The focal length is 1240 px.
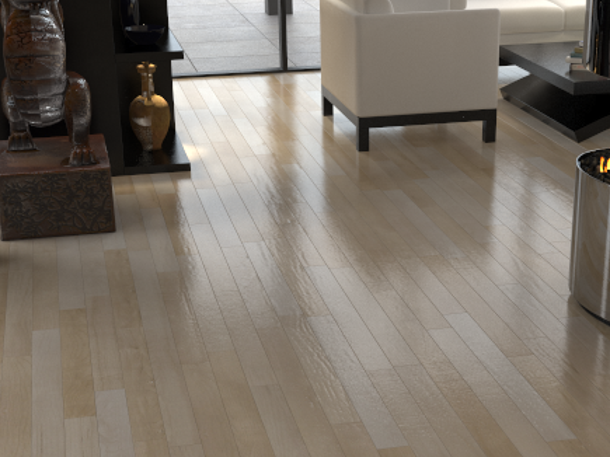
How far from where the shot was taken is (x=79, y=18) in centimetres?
634

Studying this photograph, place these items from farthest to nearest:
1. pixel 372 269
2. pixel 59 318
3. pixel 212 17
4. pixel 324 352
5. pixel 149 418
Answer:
pixel 212 17 → pixel 372 269 → pixel 59 318 → pixel 324 352 → pixel 149 418

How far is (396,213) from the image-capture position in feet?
19.3

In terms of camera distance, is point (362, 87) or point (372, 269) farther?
point (362, 87)

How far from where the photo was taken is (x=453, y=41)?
6916mm

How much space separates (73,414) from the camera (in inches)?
154

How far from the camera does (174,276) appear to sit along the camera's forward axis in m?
5.11

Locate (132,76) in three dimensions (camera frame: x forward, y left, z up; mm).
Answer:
(7257, 990, 867)

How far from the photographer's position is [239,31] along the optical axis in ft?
30.1

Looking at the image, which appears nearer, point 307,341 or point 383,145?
point 307,341

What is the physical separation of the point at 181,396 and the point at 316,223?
1883 mm

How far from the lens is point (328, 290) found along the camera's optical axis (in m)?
4.91

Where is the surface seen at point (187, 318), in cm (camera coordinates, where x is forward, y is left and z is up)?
(466, 44, -34)

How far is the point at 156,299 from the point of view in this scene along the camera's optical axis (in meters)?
4.87

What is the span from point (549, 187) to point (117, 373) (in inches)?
112

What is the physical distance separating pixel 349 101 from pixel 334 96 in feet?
1.46

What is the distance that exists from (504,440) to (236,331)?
1.24m

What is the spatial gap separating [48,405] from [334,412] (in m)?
0.92

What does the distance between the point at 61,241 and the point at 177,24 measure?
381cm

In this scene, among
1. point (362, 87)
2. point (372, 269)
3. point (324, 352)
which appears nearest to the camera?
point (324, 352)

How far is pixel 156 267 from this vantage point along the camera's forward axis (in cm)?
523

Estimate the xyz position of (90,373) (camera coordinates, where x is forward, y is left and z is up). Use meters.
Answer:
(4.21, 0.73, -0.49)

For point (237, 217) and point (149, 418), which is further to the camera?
point (237, 217)
